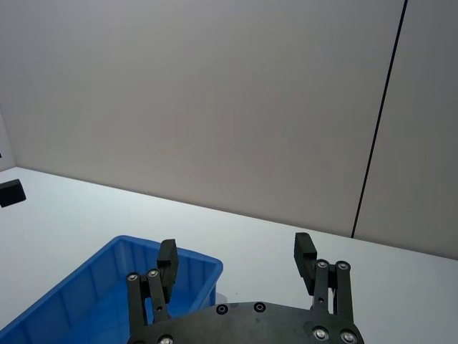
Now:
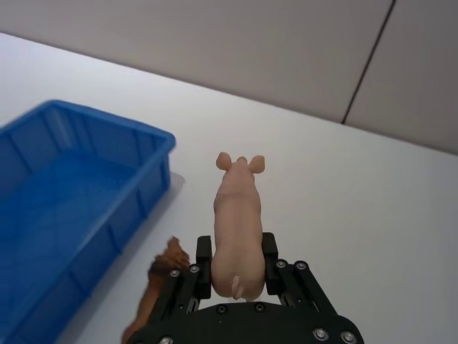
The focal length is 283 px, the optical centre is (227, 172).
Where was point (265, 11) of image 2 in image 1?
[277, 156]
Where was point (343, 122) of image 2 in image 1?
[352, 236]
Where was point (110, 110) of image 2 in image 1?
[154, 238]
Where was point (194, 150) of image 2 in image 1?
[230, 271]
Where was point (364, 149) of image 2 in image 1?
[376, 260]
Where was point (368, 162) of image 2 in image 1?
[382, 272]
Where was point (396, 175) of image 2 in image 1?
[410, 283]
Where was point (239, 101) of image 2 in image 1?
[261, 224]
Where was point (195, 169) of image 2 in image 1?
[234, 288]
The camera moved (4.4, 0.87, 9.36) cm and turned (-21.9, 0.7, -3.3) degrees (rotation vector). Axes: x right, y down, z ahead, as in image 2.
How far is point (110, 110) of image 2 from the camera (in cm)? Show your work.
In image 1: (154, 238)
Lens distortion: small
Corrected for the turn = (154, 238) rotated by (21.9, -0.7, 3.3) degrees = (151, 124)
Disparity in x = 151 - 110 = 41 px
Pixels from centre = 151 - 227 = -76 px
Depth = (focal length * move right - pixels from centre * move ahead) / disparity = (283 * 4.4 - (-76) * 9.36) / 41 = (1245.2 - (-711.36)) / 41 = 1956.56 / 41 = 47.7 cm
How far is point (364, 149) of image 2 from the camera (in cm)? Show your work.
In image 1: (376, 260)
Lens distortion: small
Corrected for the turn = (376, 260) rotated by (21.9, -0.7, 3.3) degrees = (363, 157)
Disparity in y = 157 - 149 = 8 px, too small to triangulate
Depth by eye: about 43.9 cm
